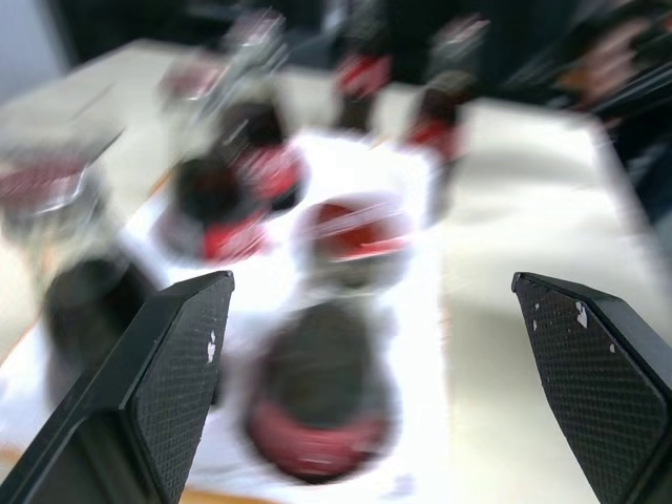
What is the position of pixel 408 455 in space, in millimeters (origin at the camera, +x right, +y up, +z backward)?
(27, -75, -155)

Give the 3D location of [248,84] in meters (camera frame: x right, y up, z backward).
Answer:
(-0.056, 0.108, -0.264)

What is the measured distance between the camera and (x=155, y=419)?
6.2 centimetres

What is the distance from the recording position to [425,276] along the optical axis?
0.217 metres

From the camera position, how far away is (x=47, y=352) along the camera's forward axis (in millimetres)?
152

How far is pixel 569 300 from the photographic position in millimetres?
79

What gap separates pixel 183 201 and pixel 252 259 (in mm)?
47

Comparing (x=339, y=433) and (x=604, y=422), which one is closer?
(x=604, y=422)

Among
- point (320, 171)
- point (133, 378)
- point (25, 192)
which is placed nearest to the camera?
point (133, 378)

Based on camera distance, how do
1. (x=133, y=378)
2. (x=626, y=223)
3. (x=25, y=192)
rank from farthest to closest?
(x=626, y=223) → (x=25, y=192) → (x=133, y=378)

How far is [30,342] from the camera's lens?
164 millimetres

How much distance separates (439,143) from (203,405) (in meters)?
0.333

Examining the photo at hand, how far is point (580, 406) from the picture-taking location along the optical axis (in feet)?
0.246

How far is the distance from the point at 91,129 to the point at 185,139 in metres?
0.393

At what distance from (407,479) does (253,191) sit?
16.3 centimetres

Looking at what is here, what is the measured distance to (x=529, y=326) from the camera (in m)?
0.096

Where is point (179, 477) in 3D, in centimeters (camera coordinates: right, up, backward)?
(-2.6, -3.7, -6.8)

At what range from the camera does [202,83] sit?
0.617 ft

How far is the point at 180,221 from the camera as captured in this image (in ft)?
0.714

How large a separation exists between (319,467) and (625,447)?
110mm

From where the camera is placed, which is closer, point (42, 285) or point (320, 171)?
point (42, 285)

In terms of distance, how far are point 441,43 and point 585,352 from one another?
0.320m
